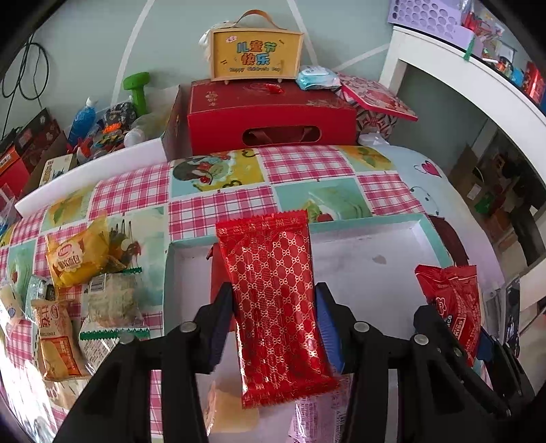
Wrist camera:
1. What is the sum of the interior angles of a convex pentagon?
The interior angles of a convex pentagon sum to 540 degrees.
2. So how far away from us is the green dumbbell at 136,91 in this picture? Measure in centimeters. Leave out the unit.
34
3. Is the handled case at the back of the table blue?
No, the handled case is yellow.
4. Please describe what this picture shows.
A black gripper is positioned around a patterned packet above a pale container on a table with a fruit-and-check cloth, with assorted packets, boxes and other household items around it.
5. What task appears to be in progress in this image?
The gripper appears to be moving a packet into or out of a container.
6. I want the one farther from the camera, the spot at 168,345 or the red gift box at 269,115.
red gift box at 269,115
7. Which of these two is further from the camera: the yellow handled case at 256,56, the spot at 326,218?
yellow handled case at 256,56
